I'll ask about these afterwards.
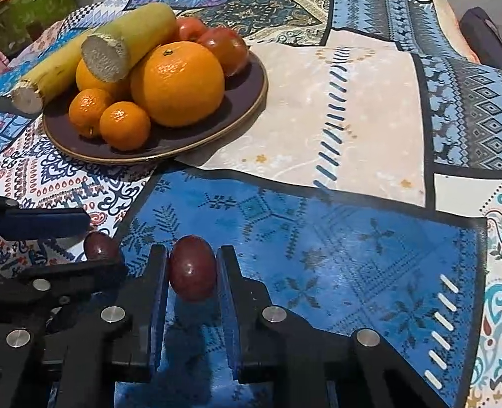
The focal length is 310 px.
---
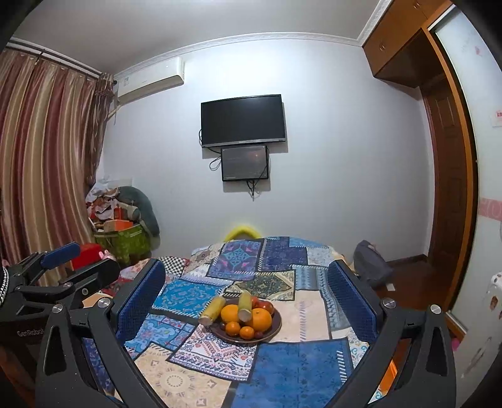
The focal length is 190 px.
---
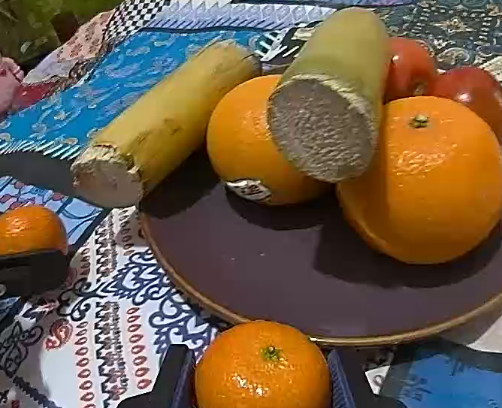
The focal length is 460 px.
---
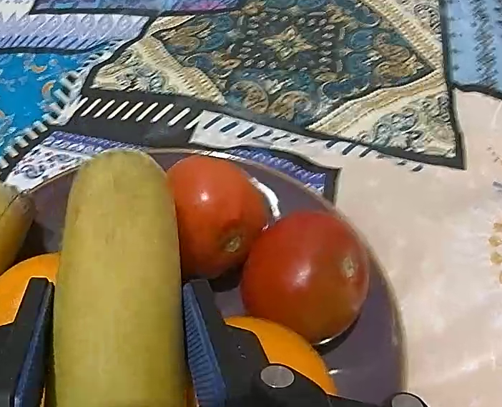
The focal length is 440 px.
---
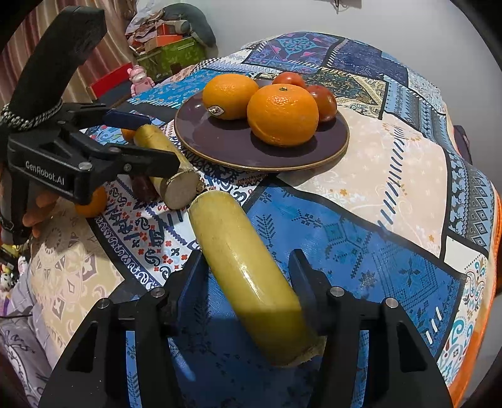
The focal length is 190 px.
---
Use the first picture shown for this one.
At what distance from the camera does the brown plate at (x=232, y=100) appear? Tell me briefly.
Approximately 22.8 cm.
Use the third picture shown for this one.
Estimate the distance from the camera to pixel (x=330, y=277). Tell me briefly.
Approximately 18.1 cm.
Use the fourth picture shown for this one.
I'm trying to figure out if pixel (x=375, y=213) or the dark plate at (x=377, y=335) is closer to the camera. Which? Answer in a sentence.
The dark plate at (x=377, y=335) is nearer the lens.
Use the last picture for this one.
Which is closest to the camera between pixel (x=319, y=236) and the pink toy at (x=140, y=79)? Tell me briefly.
Closer: pixel (x=319, y=236)
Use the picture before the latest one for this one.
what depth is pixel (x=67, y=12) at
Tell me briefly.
Somewhere near 35.0 cm.
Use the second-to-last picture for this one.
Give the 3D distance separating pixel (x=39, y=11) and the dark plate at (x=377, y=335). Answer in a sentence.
It's about 38.7 cm.
